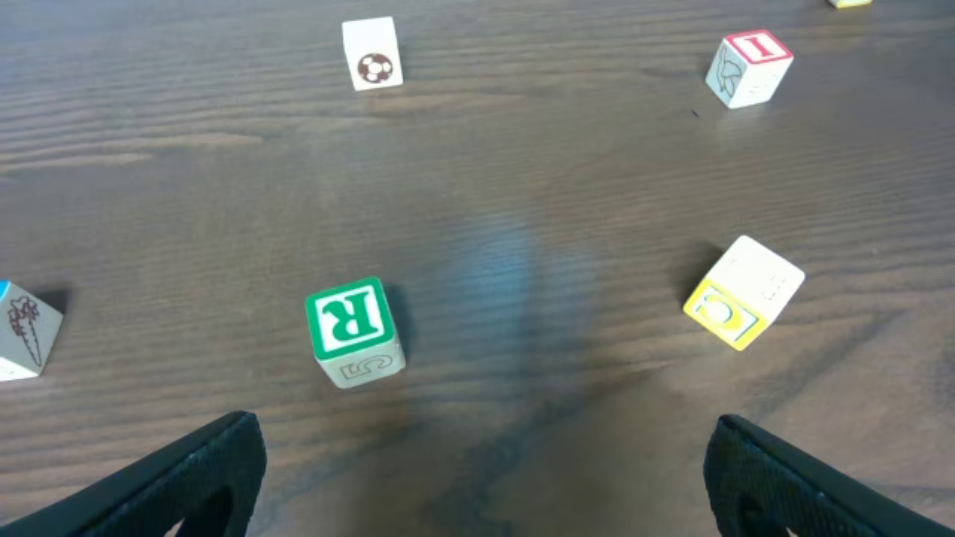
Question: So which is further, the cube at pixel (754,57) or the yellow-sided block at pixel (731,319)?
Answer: The cube

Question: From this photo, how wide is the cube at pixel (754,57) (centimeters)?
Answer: 4.0 centimeters

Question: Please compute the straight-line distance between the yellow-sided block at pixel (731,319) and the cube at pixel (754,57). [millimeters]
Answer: 166 millimeters

